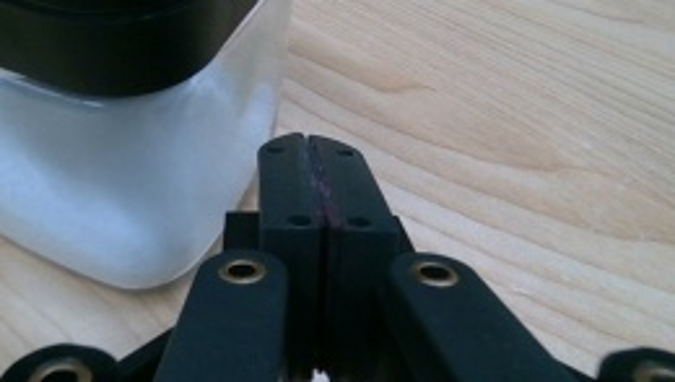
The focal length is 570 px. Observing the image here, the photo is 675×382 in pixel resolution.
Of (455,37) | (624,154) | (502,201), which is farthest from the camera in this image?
(455,37)

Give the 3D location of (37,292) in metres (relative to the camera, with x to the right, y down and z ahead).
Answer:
(-0.071, 0.024, 0.127)

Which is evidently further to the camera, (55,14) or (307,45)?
(307,45)

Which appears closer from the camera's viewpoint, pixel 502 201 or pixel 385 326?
pixel 385 326

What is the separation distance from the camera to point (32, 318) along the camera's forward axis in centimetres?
12.3

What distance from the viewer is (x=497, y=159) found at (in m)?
0.179

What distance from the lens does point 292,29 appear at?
20.3cm

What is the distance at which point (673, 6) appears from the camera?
0.829 ft

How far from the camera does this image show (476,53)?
211 mm

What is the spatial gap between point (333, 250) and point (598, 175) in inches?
5.12

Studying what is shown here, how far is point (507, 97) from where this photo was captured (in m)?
0.199

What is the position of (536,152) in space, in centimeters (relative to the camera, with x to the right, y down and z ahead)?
(6.1, -1.2, 18.4)

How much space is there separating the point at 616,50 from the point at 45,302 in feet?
0.704

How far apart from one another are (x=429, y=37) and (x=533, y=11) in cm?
5.1

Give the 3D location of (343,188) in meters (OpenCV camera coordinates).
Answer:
(0.001, 0.000, 0.089)

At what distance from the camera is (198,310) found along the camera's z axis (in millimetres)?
64

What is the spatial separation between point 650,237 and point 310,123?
0.101 metres

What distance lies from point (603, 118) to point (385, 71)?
73 mm

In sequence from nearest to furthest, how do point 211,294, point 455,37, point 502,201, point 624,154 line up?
point 211,294 → point 502,201 → point 624,154 → point 455,37

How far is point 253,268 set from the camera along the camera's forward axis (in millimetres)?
74

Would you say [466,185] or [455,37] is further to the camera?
[455,37]

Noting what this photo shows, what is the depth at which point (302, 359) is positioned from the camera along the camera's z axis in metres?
0.083
